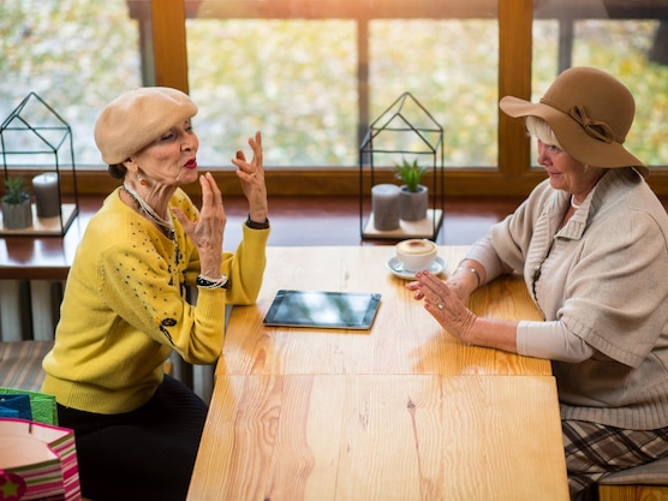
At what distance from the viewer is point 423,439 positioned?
2069mm

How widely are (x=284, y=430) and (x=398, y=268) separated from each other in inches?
31.7

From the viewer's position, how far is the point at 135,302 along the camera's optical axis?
7.82 feet

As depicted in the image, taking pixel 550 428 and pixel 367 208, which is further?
pixel 367 208

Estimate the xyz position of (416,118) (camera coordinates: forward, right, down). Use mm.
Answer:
(3715, 271, -435)

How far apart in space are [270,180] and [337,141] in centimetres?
26

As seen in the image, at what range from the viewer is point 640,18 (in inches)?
141

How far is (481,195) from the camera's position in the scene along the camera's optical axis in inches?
148

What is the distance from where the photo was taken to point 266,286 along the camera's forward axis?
8.97ft

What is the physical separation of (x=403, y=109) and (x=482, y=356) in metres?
1.53

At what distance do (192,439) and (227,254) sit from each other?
472mm

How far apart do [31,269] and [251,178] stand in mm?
867

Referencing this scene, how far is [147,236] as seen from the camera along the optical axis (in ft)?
8.03

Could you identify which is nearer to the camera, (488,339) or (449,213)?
(488,339)

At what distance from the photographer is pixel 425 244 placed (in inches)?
110

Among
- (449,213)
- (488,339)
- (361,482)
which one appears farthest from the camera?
(449,213)

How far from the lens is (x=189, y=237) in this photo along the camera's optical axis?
8.09 feet

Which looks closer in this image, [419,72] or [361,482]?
[361,482]

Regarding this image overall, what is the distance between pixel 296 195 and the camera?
3816 millimetres

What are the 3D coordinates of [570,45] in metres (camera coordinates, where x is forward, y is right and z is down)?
(3.63, 0.76, -0.66)

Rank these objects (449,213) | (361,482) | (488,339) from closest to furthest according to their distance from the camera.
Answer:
(361,482) → (488,339) → (449,213)

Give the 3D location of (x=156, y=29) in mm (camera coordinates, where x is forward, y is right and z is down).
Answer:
(3669, -575, -717)

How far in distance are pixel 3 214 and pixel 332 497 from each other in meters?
1.89
